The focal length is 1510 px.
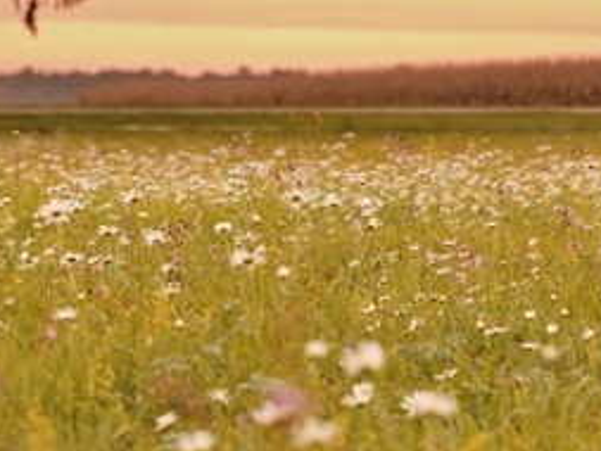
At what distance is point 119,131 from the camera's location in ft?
99.8

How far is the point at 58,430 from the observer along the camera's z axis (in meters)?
4.96

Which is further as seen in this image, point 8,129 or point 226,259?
point 8,129

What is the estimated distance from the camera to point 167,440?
15.4 feet

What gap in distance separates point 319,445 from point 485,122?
29.1 meters

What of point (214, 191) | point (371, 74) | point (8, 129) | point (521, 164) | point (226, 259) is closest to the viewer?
point (226, 259)

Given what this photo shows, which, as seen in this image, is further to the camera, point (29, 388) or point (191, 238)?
point (191, 238)

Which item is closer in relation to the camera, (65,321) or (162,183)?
(65,321)

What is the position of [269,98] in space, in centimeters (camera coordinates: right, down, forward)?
(-110, -457, 5469)

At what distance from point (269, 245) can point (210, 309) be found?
2399mm

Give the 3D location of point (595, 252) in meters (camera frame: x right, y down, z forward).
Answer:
(1.65, 0.15, 8.41)

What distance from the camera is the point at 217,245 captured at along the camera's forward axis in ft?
29.2

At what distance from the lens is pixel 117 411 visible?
5.17m

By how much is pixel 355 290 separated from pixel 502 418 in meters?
2.50

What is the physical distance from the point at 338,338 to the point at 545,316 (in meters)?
0.96

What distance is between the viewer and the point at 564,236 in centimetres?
935

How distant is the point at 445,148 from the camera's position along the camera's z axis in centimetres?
2261

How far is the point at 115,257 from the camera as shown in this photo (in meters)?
7.91

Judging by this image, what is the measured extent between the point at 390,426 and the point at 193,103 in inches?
2010

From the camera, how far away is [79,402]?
207 inches

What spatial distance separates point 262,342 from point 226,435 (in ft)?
4.19

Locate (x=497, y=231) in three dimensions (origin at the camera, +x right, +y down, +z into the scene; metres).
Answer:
(1.23, 0.04, 9.33)

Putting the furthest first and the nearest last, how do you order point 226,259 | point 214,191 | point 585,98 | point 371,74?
point 371,74 > point 585,98 > point 214,191 > point 226,259
